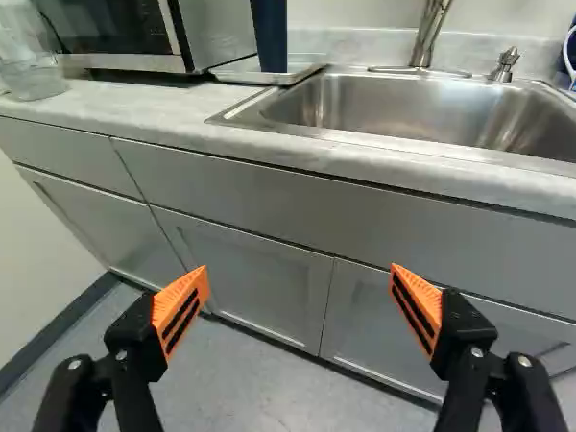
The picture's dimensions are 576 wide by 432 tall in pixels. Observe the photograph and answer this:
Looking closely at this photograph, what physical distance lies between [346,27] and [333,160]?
2.097 feet

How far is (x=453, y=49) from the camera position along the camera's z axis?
60.6 cm

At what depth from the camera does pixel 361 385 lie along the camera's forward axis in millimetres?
788

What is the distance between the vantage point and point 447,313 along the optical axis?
112mm

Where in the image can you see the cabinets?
(240, 258)

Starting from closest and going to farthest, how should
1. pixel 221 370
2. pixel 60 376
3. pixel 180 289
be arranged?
pixel 60 376 < pixel 180 289 < pixel 221 370

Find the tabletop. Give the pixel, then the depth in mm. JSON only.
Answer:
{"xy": [154, 105], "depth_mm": 461}

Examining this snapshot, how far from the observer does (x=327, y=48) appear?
72.4 cm

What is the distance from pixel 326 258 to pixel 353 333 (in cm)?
31.5

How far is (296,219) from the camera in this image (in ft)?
1.311

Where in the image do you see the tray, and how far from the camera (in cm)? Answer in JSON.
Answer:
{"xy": [240, 74], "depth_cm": 54.6}

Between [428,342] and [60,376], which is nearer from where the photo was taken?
[60,376]

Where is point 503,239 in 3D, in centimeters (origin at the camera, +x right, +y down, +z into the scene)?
(27.8, 3.1, 28.2)

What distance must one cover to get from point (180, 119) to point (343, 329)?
24.58 inches

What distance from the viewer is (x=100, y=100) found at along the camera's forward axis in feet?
1.658

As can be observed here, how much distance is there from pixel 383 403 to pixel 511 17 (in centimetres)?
118.7

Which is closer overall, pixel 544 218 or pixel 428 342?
pixel 428 342

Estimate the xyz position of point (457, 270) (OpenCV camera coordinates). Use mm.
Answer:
(262, 84, 343)

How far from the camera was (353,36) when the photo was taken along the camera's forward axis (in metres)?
0.682

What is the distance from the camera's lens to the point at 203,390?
800 millimetres
